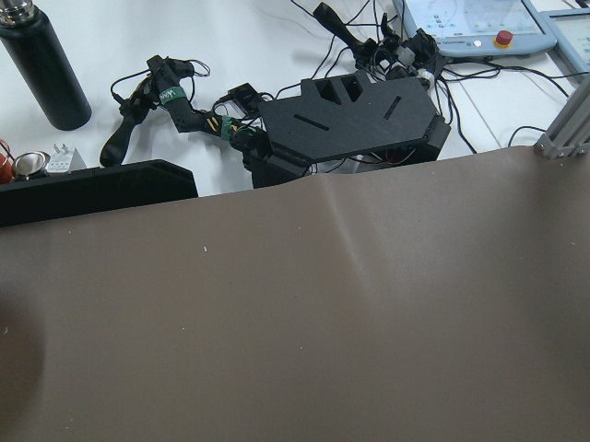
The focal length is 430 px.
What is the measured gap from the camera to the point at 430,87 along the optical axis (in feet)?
2.653

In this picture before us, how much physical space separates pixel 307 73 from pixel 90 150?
42.0 cm

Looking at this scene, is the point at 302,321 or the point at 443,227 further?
the point at 443,227

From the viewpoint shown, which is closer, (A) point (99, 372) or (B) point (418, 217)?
(A) point (99, 372)

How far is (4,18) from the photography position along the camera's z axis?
590 millimetres

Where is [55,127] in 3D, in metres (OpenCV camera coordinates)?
(-0.407, -0.163, 0.727)

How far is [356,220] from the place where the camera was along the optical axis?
528 millimetres

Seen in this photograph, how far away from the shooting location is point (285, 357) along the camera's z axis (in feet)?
1.429

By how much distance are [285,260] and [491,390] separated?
251 millimetres

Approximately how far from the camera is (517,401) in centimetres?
42.0

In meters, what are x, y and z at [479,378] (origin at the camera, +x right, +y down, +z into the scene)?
(0.186, 0.156, 0.432)

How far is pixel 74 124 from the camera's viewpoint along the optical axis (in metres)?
0.726

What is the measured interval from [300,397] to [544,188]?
41.7cm

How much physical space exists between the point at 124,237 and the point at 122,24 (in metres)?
0.604

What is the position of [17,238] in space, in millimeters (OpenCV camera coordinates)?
(-324, 18, 498)

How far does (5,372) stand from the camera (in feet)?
1.370

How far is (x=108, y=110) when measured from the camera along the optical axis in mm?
758

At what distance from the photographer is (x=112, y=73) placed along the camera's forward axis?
812 mm

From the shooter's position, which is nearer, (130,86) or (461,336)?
(461,336)

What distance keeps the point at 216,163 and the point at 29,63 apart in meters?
0.307

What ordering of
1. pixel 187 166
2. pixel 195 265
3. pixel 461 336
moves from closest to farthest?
1. pixel 461 336
2. pixel 195 265
3. pixel 187 166

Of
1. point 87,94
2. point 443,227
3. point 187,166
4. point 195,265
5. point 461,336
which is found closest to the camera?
point 461,336

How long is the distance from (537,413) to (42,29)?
784 mm
